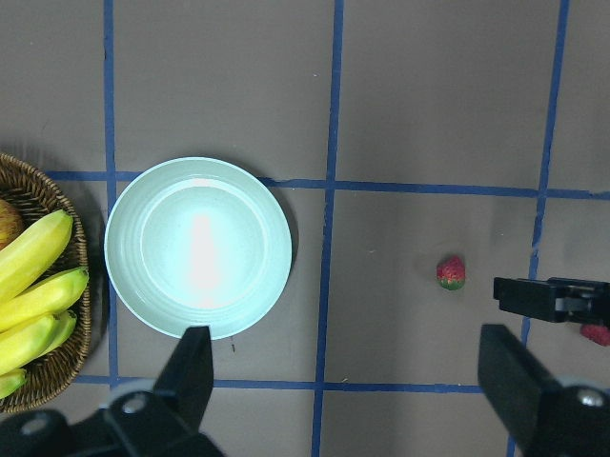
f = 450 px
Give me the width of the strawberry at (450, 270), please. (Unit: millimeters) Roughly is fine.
32 millimeters
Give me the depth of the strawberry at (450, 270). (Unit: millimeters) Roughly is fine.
485 millimeters
